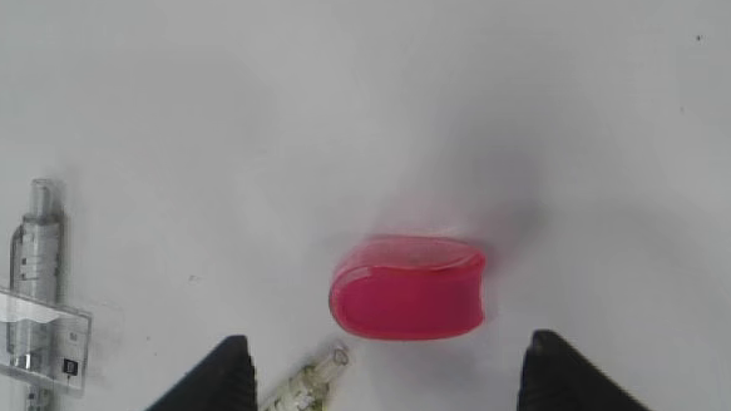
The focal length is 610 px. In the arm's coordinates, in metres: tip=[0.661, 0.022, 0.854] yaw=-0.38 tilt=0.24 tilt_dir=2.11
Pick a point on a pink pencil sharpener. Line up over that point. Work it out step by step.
Pink pencil sharpener: pixel (409, 287)
Where the gripper would land: (405, 293)
Offset right in the picture ≈ 0.001 m
Offset up in the picture ≈ 0.001 m
Picture right, in the arm's axes = (cos(yaw), sin(yaw)) = (cos(-0.38), sin(-0.38)) = (0.929, -0.371)
Picture up, in the arm's axes = (-sin(yaw), cos(yaw)) = (0.371, 0.929)
Move = offset right * picture right + offset up * picture up = 0.001 * (0.929, -0.371) + 0.001 * (0.371, 0.929) = (0.001, 0.001) m
Target = tip + move = (0.661, 0.022) + (0.001, 0.001) = (0.662, 0.023) m
Distance to move = sqrt(0.001^2 + 0.001^2) = 0.001 m
Lined up to begin with (within 0.02 m)? 0.001 < 0.02, so yes
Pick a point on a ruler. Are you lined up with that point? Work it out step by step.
Ruler: pixel (36, 335)
Where the gripper would land: (405, 293)
Offset right in the picture ≈ -0.121 m
Offset up in the picture ≈ -0.030 m
Picture right, in the arm's axes = (cos(yaw), sin(yaw)) = (cos(-0.38), sin(-0.38)) = (0.929, -0.371)
Picture up, in the arm's axes = (-sin(yaw), cos(yaw)) = (0.371, 0.929)
Move = offset right * picture right + offset up * picture up = -0.121 * (0.929, -0.371) + (-0.030) * (0.371, 0.929) = (-0.124, 0.017) m
Target = tip + move = (0.661, 0.022) + (-0.124, 0.017) = (0.537, 0.039) m
Distance to move = sqrt((-0.124)^2 + 0.017^2) = 0.125 m
Lined up (within 0.02 m)? 0.125 >= 0.02, so no
